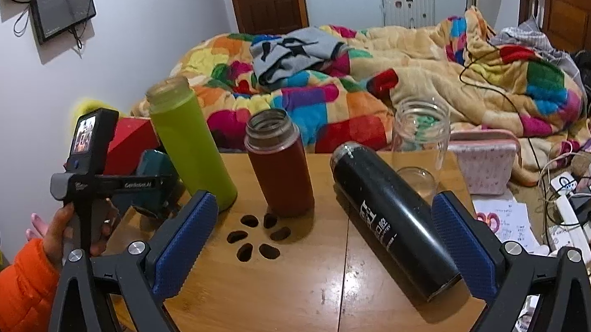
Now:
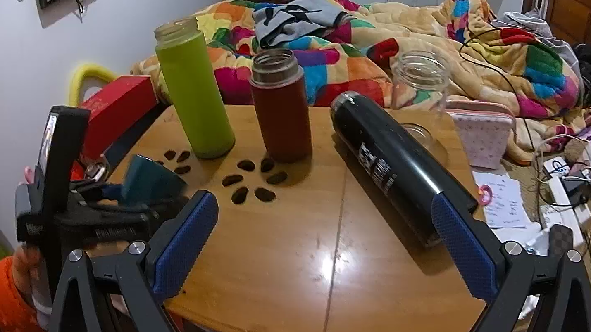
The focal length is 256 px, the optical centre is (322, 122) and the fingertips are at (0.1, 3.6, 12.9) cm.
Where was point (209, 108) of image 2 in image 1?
[208, 164]
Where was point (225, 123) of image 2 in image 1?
[225, 178]
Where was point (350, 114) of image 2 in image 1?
[350, 169]
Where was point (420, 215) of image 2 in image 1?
[421, 272]
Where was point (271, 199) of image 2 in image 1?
[275, 256]
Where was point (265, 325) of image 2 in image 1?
out of view
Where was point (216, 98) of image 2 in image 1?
[214, 153]
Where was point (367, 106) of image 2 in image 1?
[366, 158]
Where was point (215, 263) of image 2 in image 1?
[227, 320]
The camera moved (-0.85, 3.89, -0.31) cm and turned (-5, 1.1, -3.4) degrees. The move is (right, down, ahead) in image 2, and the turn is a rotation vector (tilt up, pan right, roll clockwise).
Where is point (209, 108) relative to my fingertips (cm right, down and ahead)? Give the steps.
In image 1: (208, 164)
Lens distortion: too large to triangulate
Depth by eye ≈ 29.1 cm
Right of the camera ≈ -13.8 cm
Down from the camera ≈ -1.7 cm
Offset = (right, down, depth) − fingertips = (-13.8, -1.7, 29.1) − (0.1, 3.6, 12.9) = (-13.9, -5.3, 16.2) cm
Between the fingers? no
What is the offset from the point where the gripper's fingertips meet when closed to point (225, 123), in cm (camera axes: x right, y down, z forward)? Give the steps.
In image 1: (225, 178)
Lens distortion: too large to triangulate
Depth by eye ≈ 32.3 cm
Right of the camera ≈ -12.9 cm
Down from the camera ≈ 0.1 cm
Offset = (right, down, depth) − fingertips = (-12.9, 0.1, 32.3) − (0.1, 3.6, 12.9) = (-13.0, -3.5, 19.4) cm
Between the fingers? no
